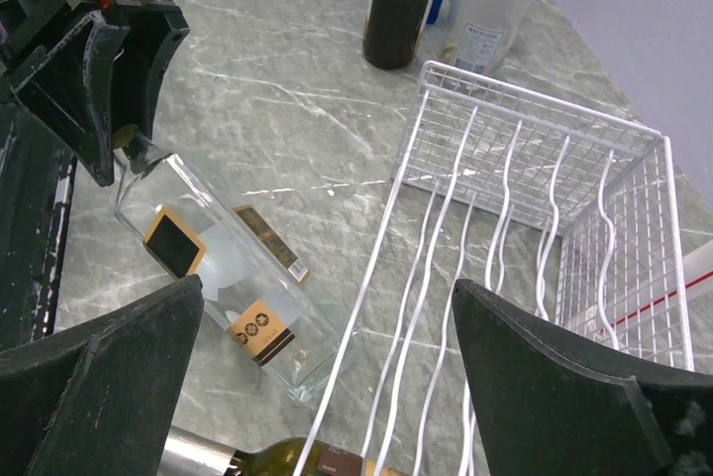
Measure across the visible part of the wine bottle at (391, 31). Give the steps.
Physical size ~ 7.1 cm
Edge pixels: (364, 25), (419, 38)
Size in pixels = sqrt((419 - 364)**2 + (38 - 25)**2) = 57 px
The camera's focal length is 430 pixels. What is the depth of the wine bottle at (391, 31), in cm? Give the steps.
Depth = focal length * physical size / size in pixels = 430 * 7.1 / 57 = 53.6 cm
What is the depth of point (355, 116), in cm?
52.0
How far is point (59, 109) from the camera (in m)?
0.286
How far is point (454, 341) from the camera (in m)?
0.385
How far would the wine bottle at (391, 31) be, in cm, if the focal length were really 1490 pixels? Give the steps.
Depth = focal length * physical size / size in pixels = 1490 * 7.1 / 57 = 185.6 cm
